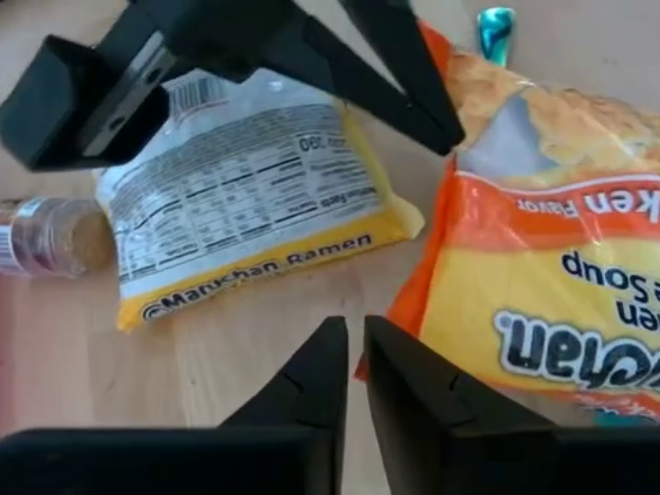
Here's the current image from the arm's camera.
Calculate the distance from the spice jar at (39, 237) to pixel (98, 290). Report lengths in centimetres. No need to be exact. Approximately 4 centimetres.
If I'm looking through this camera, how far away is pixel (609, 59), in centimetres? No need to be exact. About 21 centimetres.
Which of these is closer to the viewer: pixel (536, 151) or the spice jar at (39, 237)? Pixel (536, 151) is closer to the camera.
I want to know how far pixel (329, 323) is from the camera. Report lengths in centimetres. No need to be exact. It's roughly 10 centimetres from the lens.
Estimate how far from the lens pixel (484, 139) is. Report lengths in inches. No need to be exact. It's 5 inches away.
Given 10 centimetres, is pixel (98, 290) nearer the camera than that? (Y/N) N
